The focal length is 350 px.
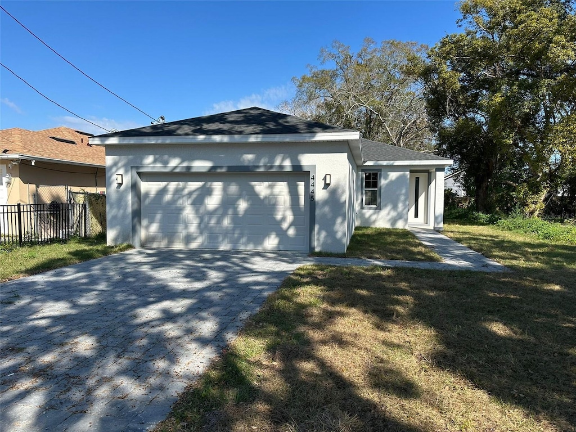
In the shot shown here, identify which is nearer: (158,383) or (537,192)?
(158,383)

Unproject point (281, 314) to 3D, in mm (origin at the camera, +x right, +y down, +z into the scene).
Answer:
(-79, 1205, 4293)

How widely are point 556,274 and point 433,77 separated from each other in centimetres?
1325

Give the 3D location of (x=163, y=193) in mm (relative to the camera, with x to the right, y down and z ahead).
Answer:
(-3286, -586, 9273)

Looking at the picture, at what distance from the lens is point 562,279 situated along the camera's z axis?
20.2ft

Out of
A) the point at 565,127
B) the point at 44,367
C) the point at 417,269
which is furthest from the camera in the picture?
the point at 565,127

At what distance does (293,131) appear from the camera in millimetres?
8336

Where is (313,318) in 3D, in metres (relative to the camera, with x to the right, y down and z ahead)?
(0.30, 1.22, 4.18)

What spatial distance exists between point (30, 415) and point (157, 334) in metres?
1.42

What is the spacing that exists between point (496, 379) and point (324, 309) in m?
2.04

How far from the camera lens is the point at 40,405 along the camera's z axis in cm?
248

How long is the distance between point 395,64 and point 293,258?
82.9 feet

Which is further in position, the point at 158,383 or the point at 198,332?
the point at 198,332

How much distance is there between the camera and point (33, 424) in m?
2.27

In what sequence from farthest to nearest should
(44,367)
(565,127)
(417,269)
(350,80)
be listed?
(350,80) > (565,127) > (417,269) > (44,367)

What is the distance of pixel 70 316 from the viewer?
4.22 m

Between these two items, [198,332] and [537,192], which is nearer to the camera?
[198,332]

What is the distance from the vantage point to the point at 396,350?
3410 millimetres

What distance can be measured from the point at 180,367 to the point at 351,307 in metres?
2.36

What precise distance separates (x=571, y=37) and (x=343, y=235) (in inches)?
458

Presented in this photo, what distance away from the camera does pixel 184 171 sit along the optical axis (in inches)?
352

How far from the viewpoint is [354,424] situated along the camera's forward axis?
232cm

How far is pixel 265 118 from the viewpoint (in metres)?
9.84
